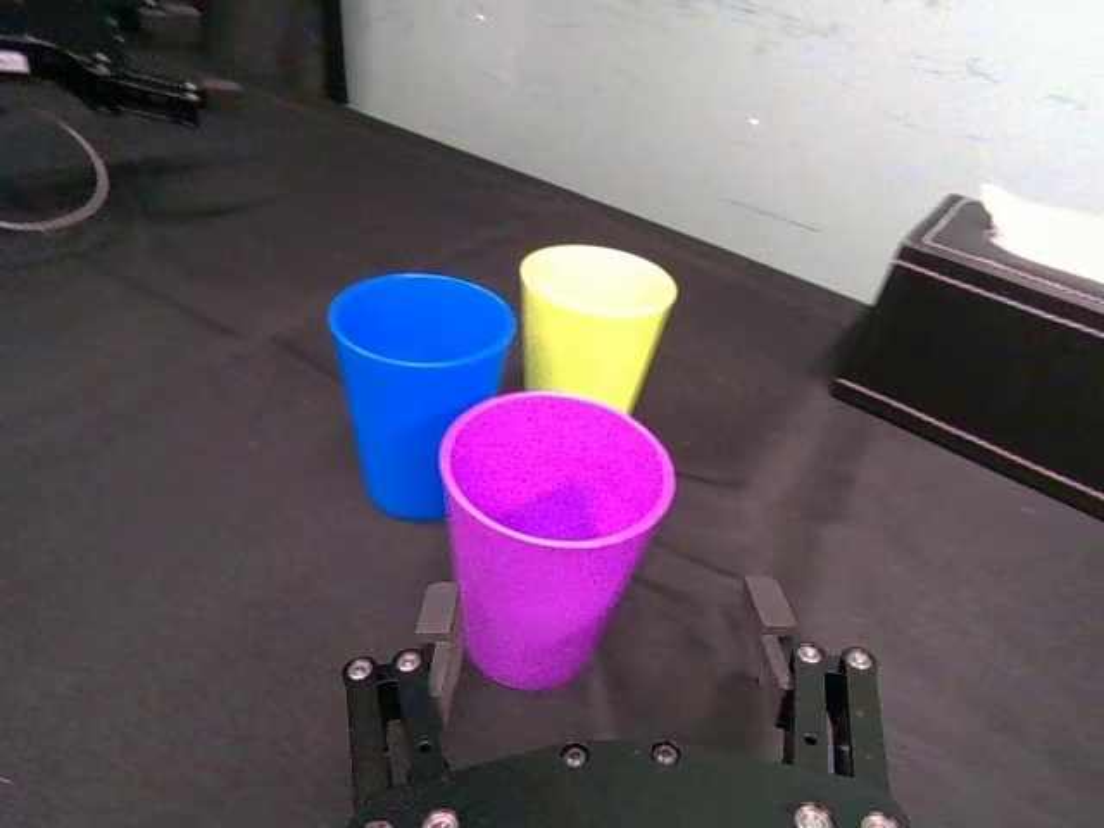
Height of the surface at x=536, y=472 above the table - 5 centimetres
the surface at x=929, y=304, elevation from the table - 7 centimetres
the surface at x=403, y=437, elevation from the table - 5 centimetres
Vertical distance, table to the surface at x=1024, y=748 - 0 centimetres
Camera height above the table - 20 centimetres
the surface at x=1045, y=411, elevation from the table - 4 centimetres
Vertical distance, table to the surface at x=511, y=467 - 5 centimetres
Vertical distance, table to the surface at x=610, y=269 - 7 centimetres
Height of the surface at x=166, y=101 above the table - 8 centimetres
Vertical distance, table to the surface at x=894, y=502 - 0 centimetres
